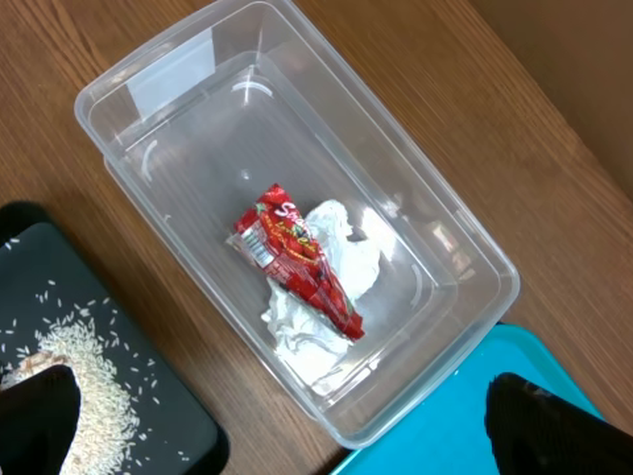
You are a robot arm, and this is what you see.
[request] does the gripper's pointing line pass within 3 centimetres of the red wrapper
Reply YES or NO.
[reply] NO
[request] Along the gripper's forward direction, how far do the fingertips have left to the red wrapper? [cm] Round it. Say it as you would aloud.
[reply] twenty-three centimetres
